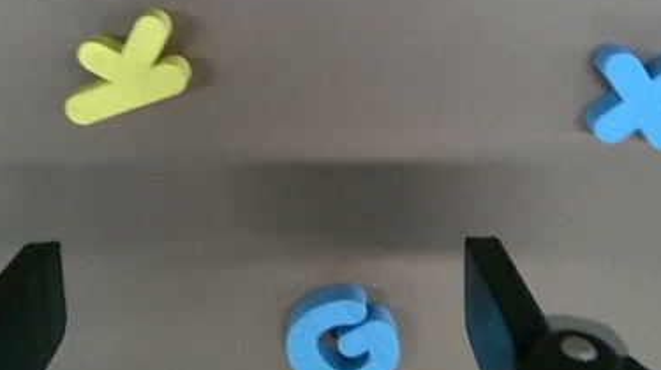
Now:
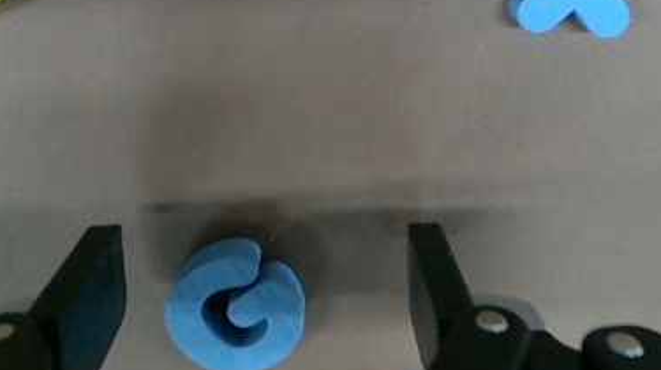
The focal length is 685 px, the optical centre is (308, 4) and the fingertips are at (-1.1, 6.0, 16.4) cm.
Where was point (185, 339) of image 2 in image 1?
[301, 364]
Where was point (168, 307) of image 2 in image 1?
[289, 338]
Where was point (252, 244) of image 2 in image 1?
[359, 289]
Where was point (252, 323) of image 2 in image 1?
[358, 353]
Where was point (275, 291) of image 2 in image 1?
[379, 329]
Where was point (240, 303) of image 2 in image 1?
[349, 338]
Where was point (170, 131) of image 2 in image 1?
[302, 197]
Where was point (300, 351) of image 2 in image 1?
out of view
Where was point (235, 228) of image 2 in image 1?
[346, 275]
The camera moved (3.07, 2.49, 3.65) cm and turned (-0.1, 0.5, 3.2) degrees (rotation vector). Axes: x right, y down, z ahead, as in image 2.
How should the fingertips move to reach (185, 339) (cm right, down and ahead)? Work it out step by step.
Same point in image 1: (301, 364)
Lens distortion: small
Without the rotation = (301, 364) rotated by (0.1, -0.5, -3.2) degrees = (315, 362)
Parallax in x = 315 − 185 = 130 px
Pixels from centre = 315 − 308 = 7 px
Depth = (focal length × move right − pixels from centre × move ahead) / parallax = (685 × 3.07 − 7 × 3.65) / 130 = (2102.95 − 25.55) / 130 = 2077.4 / 130 = 16.0 cm
Right of the camera = (x − centre x) × depth / focal length = (185 − 308) × 16.0 / 685 = -2.9 cm
Down from the camera = (y − centre y) × depth / focal length = (339 − 4) × 16.0 / 685 = 7.8 cm
Offset = (right, down, depth) − fingertips = (-2.9, 7.8, 16.0) − (-1.1, 6.0, 16.4) = (-1.8, 1.8, -0.4) cm
Would closing now pinch that exact spot? maybe
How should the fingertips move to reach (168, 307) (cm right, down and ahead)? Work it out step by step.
Same point in image 1: (289, 338)
Lens distortion: small
Without the rotation = (289, 338) rotated by (0.1, -0.5, -3.2) degrees = (302, 337)
Parallax in x = 302 − 168 = 134 px
Pixels from centre = 302 − 308 = -6 px
Depth = (focal length × move right − pixels from centre × move ahead) / parallax = (685 × 3.07 − (-6) × 3.65) / 134 = (2102.95 − (-21.9)) / 134 = 2124.85 / 134 = 15.9 cm
Right of the camera = (x − centre x) × depth / focal length = (168 − 308) × 15.9 / 685 = -3.2 cm
Down from the camera = (y − centre y) × depth / focal length = (307 − 4) × 15.9 / 685 = 7.0 cm
Offset = (right, down, depth) − fingertips = (-3.2, 7.0, 15.9) − (-1.1, 6.0, 16.4) = (-2.1, 1.0, -0.5) cm
Would closing now pinch that exact spot? maybe
